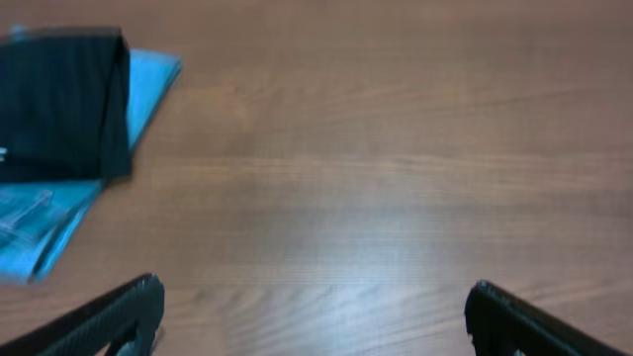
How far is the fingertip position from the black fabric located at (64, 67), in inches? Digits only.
17.0
